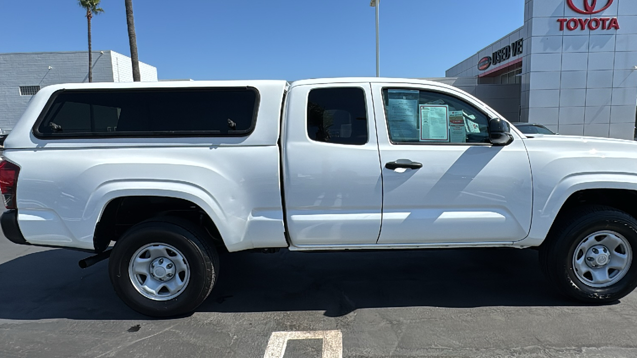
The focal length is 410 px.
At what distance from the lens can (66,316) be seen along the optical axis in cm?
372

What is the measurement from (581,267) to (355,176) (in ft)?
7.09

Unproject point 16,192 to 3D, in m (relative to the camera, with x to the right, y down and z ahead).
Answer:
(-2.42, 0.11, 3.47)

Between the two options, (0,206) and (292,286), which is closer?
(292,286)

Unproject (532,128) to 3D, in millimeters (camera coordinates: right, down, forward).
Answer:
(7438, -1755, 13972)

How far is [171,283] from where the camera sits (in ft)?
11.8

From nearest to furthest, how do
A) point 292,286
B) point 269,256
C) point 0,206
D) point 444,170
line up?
point 444,170, point 292,286, point 269,256, point 0,206

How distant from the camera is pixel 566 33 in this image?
68.3 feet

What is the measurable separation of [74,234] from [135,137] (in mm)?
948

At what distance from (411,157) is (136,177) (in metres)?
2.22

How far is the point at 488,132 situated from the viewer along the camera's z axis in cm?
341

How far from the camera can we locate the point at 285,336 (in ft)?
10.4

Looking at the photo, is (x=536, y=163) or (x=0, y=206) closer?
(x=536, y=163)

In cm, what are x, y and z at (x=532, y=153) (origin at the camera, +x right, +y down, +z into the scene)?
(179, -21, 336)

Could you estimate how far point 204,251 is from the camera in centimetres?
351

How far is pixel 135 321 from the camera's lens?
141 inches

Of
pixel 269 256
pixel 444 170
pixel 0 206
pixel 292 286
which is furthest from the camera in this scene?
pixel 0 206

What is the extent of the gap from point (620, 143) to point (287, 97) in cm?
291

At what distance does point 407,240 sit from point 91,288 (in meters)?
3.26

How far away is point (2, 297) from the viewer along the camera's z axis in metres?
4.18

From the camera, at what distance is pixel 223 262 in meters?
5.02

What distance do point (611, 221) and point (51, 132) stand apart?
187 inches

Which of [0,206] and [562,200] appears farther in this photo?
[0,206]
